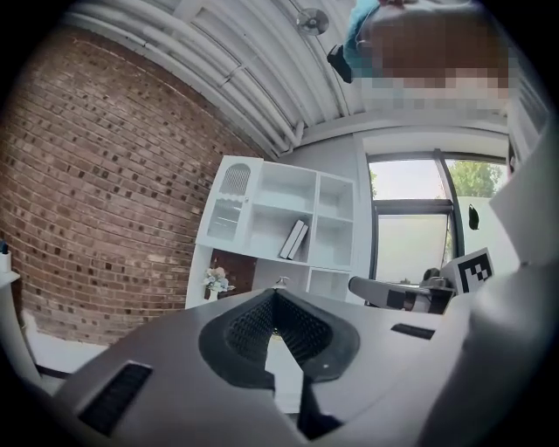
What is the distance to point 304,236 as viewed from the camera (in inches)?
33.55

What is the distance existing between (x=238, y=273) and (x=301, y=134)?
1.783 meters

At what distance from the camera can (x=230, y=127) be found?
1163 mm

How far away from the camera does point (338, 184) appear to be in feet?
3.080

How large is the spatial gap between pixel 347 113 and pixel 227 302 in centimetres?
192.9

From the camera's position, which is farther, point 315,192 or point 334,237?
point 334,237

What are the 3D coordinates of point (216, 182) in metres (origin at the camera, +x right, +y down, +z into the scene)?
(-0.414, -0.282, 0.823)

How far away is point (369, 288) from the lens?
0.421 feet

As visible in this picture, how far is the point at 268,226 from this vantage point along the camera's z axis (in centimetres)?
102.3

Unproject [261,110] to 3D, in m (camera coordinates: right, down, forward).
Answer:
(-0.159, -1.142, 1.078)

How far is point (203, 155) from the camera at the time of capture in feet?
3.197

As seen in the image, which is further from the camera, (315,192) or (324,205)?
(324,205)

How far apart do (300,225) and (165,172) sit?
1.031m

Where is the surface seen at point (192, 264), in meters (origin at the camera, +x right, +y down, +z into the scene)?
(-0.517, 0.248, 0.705)

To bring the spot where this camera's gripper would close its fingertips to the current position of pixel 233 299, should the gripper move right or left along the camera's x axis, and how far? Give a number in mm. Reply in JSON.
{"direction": "left", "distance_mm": 40}

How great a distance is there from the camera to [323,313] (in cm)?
6.6

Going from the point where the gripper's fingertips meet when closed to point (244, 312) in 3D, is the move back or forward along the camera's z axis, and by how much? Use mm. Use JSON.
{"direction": "back", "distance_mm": 41}

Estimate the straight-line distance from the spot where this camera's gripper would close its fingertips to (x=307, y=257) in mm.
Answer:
700

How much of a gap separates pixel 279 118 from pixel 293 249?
4.003 feet

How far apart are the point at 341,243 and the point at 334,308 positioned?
948 mm

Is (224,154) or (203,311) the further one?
(224,154)

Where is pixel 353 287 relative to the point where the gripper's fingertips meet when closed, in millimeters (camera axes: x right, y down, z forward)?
(87, 27, 32)

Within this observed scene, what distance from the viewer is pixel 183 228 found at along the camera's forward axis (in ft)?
2.868

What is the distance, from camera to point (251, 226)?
905 millimetres

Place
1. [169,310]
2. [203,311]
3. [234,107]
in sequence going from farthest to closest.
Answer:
[234,107]
[169,310]
[203,311]

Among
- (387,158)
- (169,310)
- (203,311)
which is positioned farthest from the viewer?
(387,158)

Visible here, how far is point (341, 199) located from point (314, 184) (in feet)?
0.986
